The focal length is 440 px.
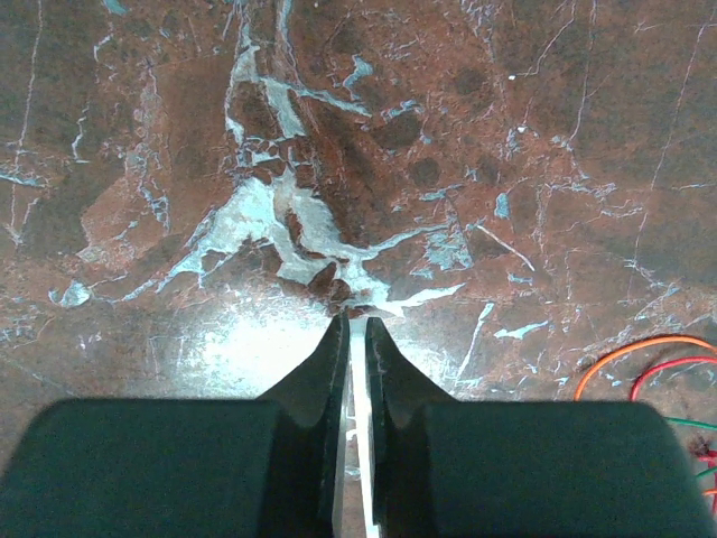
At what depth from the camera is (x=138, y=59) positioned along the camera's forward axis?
0.114 metres

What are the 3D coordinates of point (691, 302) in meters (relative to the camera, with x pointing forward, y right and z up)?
(0.177, 0.136, -0.013)

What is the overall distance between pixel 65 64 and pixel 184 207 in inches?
1.81

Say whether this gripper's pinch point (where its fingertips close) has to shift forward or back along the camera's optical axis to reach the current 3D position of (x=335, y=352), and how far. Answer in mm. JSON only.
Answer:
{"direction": "back", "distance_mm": 42}

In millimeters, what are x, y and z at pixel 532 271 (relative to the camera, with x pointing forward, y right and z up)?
(160, 63, 0)

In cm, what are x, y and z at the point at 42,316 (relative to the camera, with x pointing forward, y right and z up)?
(14.0, -10.3, -1.5)

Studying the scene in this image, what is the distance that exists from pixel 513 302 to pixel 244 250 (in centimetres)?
9.9

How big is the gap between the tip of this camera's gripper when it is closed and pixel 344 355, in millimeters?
42

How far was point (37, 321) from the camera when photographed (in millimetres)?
140

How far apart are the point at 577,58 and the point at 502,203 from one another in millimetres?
48

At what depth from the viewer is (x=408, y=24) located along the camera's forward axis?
0.120 metres

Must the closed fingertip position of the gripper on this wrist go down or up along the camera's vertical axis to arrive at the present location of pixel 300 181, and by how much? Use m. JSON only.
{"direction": "up", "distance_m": 0.045}

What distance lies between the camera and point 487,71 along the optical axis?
0.128 metres

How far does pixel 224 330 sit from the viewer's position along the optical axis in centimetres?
15.2

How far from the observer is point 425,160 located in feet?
0.449

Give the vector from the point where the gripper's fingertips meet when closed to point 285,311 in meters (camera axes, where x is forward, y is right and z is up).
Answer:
(0.002, -0.020, 0.004)

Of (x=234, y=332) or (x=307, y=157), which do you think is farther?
(x=234, y=332)

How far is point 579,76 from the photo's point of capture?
0.434ft

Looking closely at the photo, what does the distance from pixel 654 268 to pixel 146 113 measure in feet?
0.604

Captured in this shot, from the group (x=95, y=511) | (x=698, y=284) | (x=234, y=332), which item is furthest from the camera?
(x=698, y=284)

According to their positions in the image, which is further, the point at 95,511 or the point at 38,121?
the point at 38,121

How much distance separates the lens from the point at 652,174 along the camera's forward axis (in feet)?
0.492

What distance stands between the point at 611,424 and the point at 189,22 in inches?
4.97

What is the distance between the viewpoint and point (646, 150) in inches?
5.75

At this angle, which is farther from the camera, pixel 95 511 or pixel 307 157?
pixel 307 157

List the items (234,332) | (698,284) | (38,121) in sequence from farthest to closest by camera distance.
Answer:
(698,284), (234,332), (38,121)

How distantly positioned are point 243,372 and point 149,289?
1.76 inches
